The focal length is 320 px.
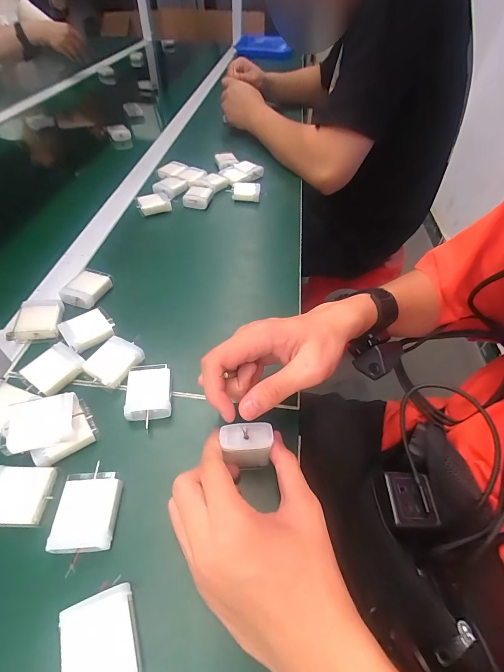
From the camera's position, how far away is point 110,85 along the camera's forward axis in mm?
1200

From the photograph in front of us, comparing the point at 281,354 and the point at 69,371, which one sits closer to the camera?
the point at 281,354

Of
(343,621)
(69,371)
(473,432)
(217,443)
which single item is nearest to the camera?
(343,621)

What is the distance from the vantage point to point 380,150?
2.183 feet

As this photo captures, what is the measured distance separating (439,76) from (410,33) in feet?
0.440

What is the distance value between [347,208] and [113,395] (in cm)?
70.5

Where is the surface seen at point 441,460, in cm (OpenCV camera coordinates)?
(19.6, 12.9, 33.2)

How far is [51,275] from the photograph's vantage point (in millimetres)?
425

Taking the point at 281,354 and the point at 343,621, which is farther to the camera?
the point at 281,354

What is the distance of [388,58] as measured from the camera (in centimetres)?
51.8

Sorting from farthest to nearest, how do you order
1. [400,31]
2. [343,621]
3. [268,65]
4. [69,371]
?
1. [268,65]
2. [400,31]
3. [69,371]
4. [343,621]

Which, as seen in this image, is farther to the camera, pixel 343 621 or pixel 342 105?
pixel 342 105

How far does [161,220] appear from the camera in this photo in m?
0.544

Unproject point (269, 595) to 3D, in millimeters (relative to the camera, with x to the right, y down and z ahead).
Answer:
(10, 144, 179)

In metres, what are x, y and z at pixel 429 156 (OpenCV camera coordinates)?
(0.408, -0.412, 0.739)

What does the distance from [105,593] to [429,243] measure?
199.5cm

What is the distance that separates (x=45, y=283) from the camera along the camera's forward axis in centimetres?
41.7

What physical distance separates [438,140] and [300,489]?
0.822 metres

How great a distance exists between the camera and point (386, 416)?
46.6 centimetres

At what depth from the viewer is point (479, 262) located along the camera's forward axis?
0.341 metres

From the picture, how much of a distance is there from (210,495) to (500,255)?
342 millimetres

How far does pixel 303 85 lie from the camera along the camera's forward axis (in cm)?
90.4

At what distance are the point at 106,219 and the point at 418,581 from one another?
25.12 inches
